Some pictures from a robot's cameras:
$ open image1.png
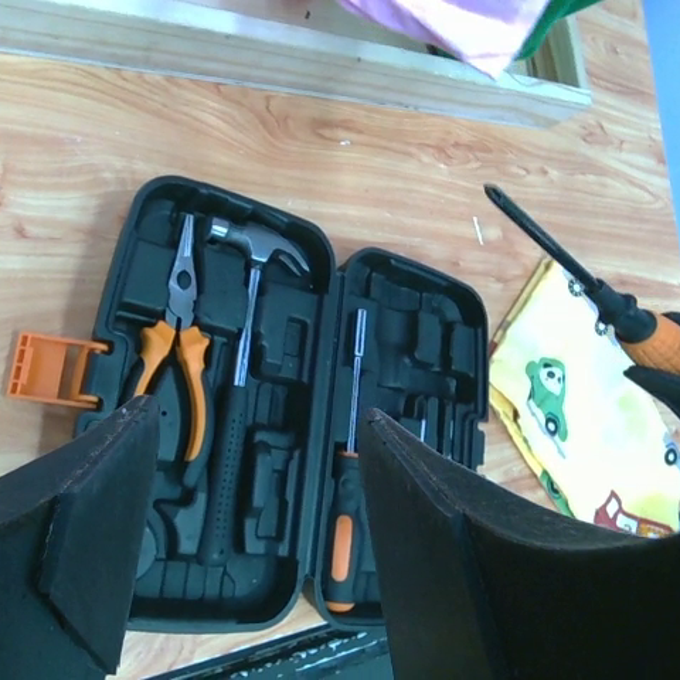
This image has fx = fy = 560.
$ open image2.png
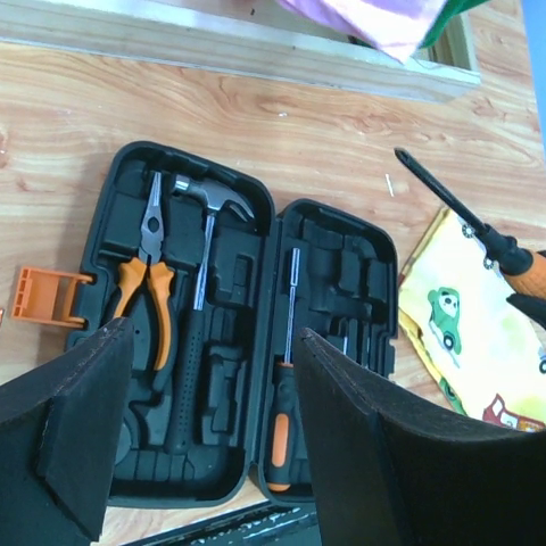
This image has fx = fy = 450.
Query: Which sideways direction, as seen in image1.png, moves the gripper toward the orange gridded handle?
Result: right
